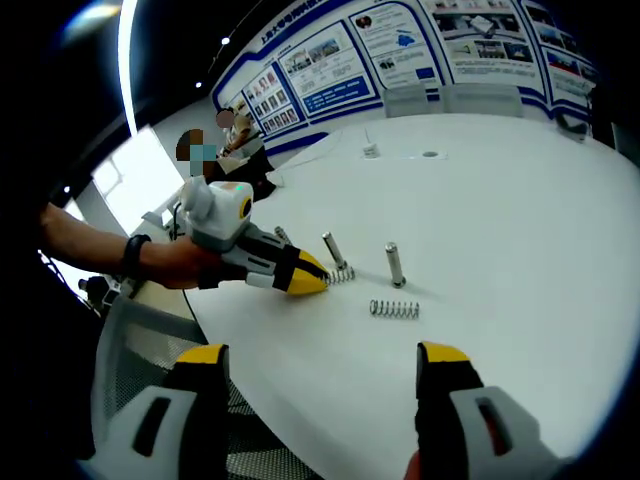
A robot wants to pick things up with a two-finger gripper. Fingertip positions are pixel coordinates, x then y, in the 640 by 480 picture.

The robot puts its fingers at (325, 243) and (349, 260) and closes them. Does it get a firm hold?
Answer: Yes

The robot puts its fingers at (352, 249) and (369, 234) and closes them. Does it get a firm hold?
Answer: No

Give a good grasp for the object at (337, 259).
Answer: [[325, 260], [344, 245]]

